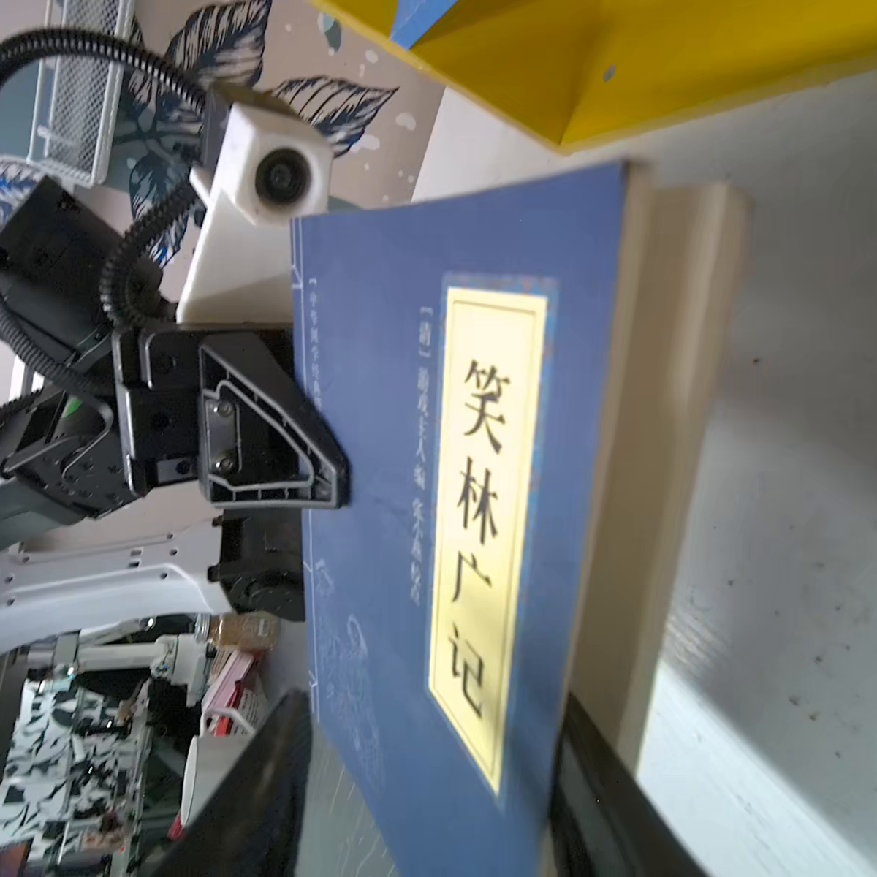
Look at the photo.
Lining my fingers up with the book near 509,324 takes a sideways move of 1.5 centimetres to the right.
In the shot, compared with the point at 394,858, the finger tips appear higher.
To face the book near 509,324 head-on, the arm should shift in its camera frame up.
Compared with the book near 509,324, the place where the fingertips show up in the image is lower.
